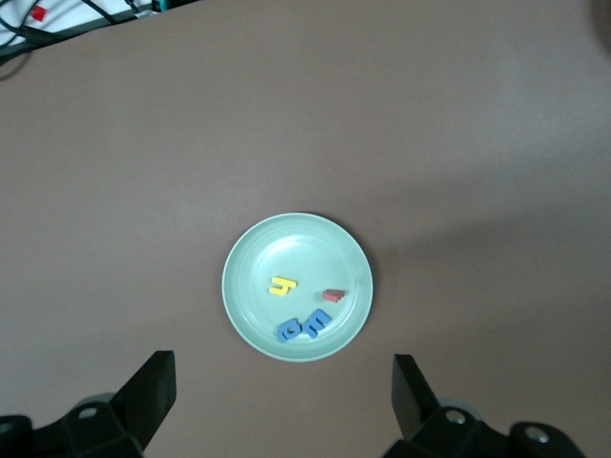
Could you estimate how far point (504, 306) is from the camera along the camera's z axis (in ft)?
1.627

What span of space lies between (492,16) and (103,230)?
59.3 centimetres

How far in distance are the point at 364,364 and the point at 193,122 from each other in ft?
1.339

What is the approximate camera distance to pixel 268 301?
1.678 feet

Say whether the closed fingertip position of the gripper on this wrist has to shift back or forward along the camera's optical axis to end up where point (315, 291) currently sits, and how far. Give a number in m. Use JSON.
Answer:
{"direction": "forward", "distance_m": 0.342}

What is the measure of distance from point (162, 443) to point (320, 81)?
56.8 centimetres

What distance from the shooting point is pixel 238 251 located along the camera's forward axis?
1.618 ft

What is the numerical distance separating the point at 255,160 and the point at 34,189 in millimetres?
324

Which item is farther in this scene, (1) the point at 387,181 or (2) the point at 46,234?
(2) the point at 46,234

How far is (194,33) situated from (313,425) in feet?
1.863

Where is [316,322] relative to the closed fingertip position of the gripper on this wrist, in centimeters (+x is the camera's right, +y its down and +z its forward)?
(2.1, 6.0, 34.0)

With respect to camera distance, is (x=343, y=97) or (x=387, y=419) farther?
(x=387, y=419)

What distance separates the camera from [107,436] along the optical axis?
0.093 m

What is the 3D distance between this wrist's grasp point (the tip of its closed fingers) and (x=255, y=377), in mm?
398

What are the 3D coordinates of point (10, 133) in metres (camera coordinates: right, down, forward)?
(-0.424, -0.142, 0.521)

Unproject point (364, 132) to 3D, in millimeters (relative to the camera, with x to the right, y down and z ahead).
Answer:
(74, -133, 487)

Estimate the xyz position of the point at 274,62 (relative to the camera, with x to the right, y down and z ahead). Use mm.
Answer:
(-45, -225, 487)

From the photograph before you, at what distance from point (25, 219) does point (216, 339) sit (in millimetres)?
327

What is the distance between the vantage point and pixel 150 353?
537mm

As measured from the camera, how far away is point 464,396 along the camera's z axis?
1.678 feet

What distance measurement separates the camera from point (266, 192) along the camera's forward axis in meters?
0.503

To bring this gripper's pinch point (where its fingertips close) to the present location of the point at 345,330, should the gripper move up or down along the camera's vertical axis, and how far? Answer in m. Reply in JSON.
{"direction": "down", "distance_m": 0.069}

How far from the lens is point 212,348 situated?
1.737 feet

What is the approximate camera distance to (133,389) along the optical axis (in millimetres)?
118

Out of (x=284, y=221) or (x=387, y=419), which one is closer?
(x=284, y=221)
